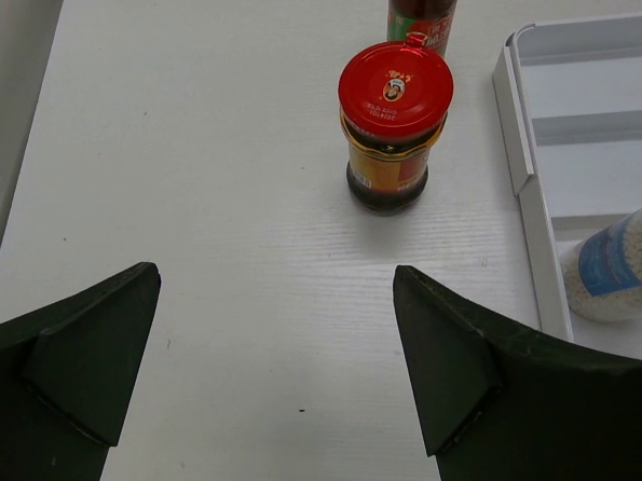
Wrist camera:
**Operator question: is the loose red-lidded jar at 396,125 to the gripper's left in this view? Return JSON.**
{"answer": false}

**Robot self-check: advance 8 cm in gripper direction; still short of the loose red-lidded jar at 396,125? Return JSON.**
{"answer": true}

